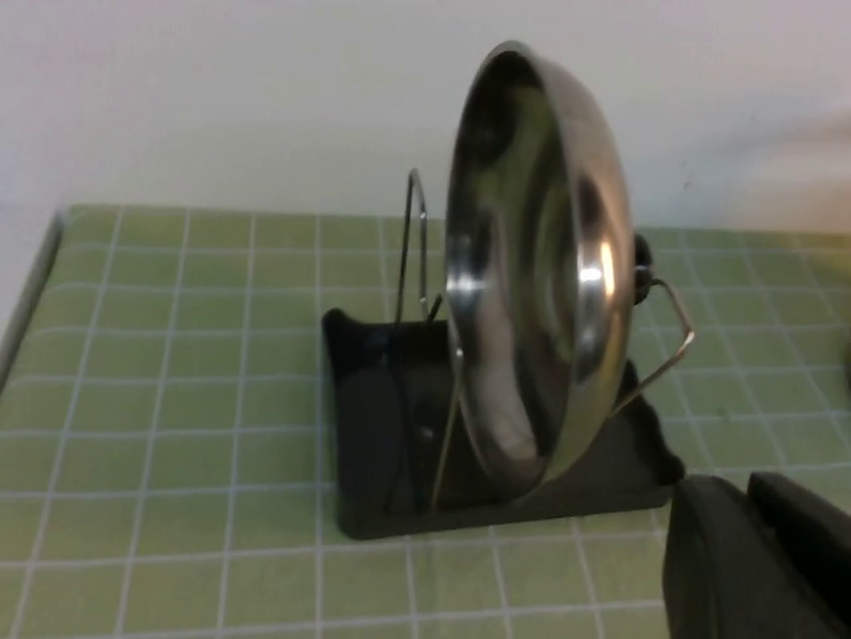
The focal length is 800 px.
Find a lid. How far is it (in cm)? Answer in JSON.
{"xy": [539, 226], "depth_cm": 43.5}
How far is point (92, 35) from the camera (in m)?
0.545
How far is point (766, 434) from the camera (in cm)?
54.0
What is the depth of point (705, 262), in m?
0.665
